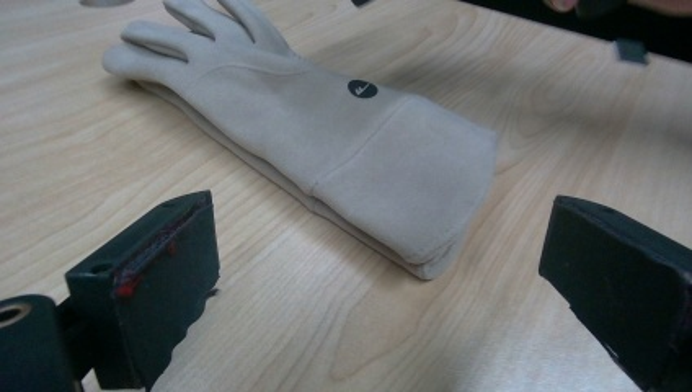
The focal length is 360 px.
What is the distance between the camera and point (634, 365)? Approximately 6.6 centimetres.
Ranking point (593, 265) and point (69, 95) by distance from the camera, which comes out farther? Point (69, 95).
In this image, which is closer: point (307, 95) or point (568, 92)? Point (307, 95).
Work out whether point (283, 306) or point (598, 216) is the more distant one. Point (283, 306).
